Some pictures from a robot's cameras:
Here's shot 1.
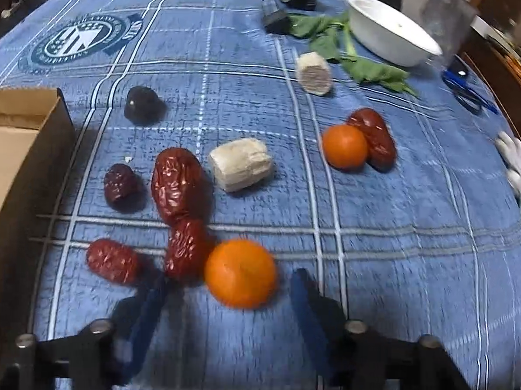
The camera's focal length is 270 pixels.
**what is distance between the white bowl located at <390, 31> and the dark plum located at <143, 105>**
~272mm.

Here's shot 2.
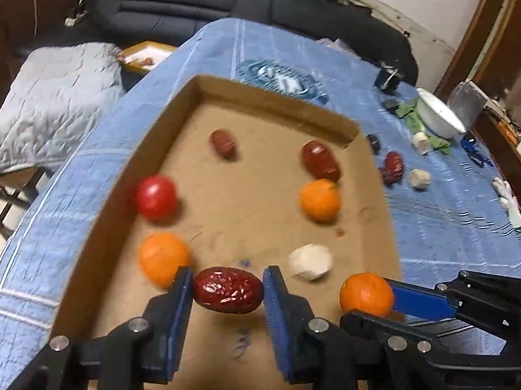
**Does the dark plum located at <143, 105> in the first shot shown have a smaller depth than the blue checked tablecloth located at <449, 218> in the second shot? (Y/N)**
Y.

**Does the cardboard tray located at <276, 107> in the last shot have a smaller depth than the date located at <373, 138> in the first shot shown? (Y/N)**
N.

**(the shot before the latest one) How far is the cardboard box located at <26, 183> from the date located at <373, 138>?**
~216mm.

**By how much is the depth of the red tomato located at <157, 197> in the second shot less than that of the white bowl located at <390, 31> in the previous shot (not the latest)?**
34mm.

